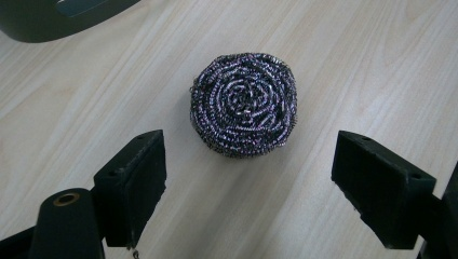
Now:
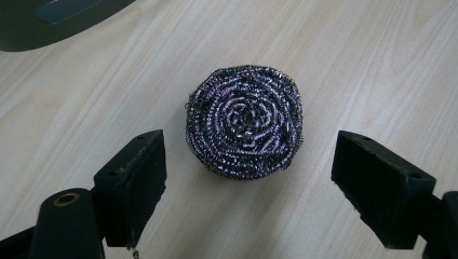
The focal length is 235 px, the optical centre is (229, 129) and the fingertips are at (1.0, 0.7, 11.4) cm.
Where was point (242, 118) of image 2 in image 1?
[241, 98]
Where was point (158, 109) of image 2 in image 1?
[164, 96]
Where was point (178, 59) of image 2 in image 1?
[184, 51]
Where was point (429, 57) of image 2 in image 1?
[418, 51]
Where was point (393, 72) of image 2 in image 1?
[384, 64]
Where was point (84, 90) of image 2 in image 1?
[97, 77]
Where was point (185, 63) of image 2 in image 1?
[190, 54]
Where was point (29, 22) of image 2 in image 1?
[50, 14]
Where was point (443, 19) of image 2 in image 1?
[431, 16]
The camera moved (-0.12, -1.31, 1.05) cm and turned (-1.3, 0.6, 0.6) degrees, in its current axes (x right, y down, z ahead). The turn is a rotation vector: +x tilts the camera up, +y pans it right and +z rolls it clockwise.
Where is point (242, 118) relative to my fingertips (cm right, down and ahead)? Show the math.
In image 1: (241, 98)
Lens distortion: small
With the camera's turn undone = (241, 98) rotated by (1.3, -0.6, -0.6) degrees = (238, 92)
Shift in y = 92 − 118 = -26 px
Pixels from centre = 92 − 129 = -37 px
Depth = (focal length × move down − pixels from centre × move ahead) / shift = (235 × (-1.31) − (-37) × 1.05) / (-26) = (-307.85 − (-38.85)) / (-26) = -269 / (-26) = 10.3 cm
Right of the camera = (x − centre x) × depth / focal length = (242 − 229) × 10.3 / 235 = 0.6 cm
Down from the camera = (y − centre y) × depth / focal length = (118 − 129) × 10.3 / 235 = -0.5 cm
From the fingertips = (right, down, depth) − fingertips = (0.6, -0.5, 10.3) − (1.0, 0.7, 11.4) = (-0.4, -1.2, -1.1) cm
Between the fingers? maybe
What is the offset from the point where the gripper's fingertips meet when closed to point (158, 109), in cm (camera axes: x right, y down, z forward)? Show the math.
In image 1: (164, 96)
Lens distortion: small
With the camera's turn undone = (164, 96) rotated by (1.3, -0.6, -0.6) degrees = (161, 91)
Shift in y = 91 − 109 = -18 px
Pixels from centre = 91 − 129 = -38 px
Depth = (focal length × move down − pixels from centre × move ahead) / shift = (235 × (-1.31) − (-38) × 1.05) / (-18) = (-307.85 − (-39.9)) / (-18) = -267.95 / (-18) = 14.9 cm
Right of the camera = (x − centre x) × depth / focal length = (158 − 229) × 14.9 / 235 = -4.5 cm
Down from the camera = (y − centre y) × depth / focal length = (109 − 129) × 14.9 / 235 = -1.3 cm
From the fingertips = (right, down, depth) − fingertips = (-4.5, -1.3, 14.9) − (1.0, 0.7, 11.4) = (-5.5, -2.0, 3.5) cm
Between the fingers? no
